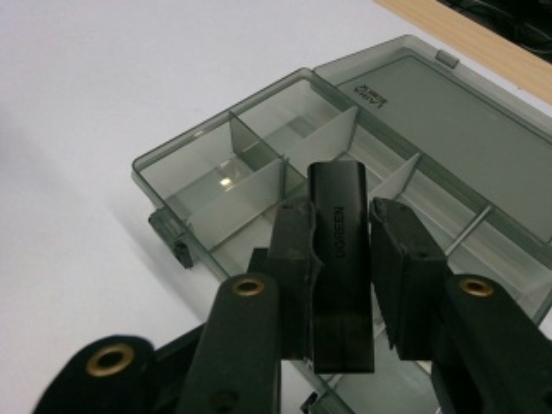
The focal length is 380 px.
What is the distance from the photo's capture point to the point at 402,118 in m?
0.275

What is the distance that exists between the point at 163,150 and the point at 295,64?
0.527 feet

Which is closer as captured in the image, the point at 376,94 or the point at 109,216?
the point at 109,216

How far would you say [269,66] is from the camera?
31.4 centimetres

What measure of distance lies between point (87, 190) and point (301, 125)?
5.83 inches

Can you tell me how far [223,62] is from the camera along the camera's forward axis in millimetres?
314

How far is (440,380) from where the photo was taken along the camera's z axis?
0.068 metres

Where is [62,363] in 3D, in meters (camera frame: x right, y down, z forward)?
(-0.101, 0.075, 0.187)

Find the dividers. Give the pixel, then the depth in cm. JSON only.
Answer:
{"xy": [325, 144], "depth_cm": 23.2}

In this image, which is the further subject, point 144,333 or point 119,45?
point 119,45

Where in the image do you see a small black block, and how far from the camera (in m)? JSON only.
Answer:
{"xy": [340, 259], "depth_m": 0.088}

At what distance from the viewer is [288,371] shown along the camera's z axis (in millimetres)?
185

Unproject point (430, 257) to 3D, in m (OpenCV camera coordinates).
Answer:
(0.030, 0.010, 0.070)

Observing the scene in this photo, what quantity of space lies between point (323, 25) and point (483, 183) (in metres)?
0.211

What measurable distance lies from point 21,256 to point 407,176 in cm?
22.3

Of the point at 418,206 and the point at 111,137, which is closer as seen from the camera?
the point at 418,206

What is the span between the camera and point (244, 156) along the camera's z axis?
247 millimetres

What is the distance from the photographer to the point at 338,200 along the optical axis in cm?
9.3

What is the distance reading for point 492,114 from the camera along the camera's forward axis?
0.282 metres
